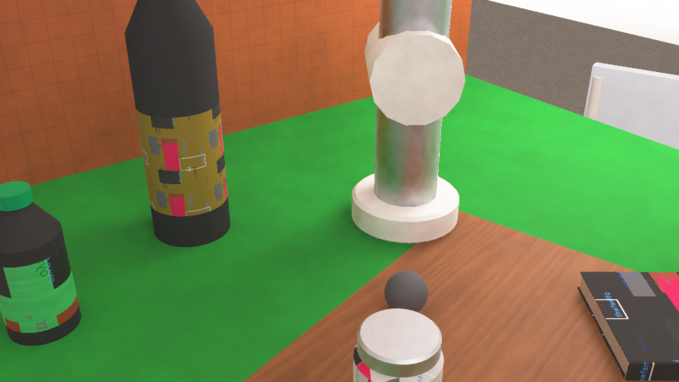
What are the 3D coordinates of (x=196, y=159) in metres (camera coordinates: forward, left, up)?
(0.716, 0.150, 0.033)

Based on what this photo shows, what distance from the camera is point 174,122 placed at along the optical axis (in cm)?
69.1

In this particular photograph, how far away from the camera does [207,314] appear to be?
654 millimetres

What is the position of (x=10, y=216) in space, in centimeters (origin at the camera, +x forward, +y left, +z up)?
(57.2, 27.7, -2.1)

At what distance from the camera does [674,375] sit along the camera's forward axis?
22.55 inches

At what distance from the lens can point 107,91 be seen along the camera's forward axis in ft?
2.97

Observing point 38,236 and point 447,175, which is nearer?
point 38,236

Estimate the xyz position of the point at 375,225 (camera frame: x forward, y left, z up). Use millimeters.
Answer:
(764, -40, -39)

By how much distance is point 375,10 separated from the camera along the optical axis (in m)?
1.12

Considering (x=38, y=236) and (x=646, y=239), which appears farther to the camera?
(x=646, y=239)

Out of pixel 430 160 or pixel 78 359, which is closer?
pixel 78 359

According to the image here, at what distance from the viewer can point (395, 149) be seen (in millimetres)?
741

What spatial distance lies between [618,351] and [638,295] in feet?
0.26

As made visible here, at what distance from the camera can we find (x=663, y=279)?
0.67m

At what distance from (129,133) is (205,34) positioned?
0.33 meters

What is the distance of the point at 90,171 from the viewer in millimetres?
929

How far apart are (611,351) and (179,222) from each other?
0.45m

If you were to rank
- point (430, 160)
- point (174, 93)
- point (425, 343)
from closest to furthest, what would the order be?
point (425, 343), point (174, 93), point (430, 160)

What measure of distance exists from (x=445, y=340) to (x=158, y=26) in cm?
40.1

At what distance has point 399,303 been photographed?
0.63 meters

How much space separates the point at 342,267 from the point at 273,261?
2.94 inches

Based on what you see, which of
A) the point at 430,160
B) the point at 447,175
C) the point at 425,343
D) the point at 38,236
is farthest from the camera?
the point at 447,175

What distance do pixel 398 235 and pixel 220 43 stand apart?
1.367 feet
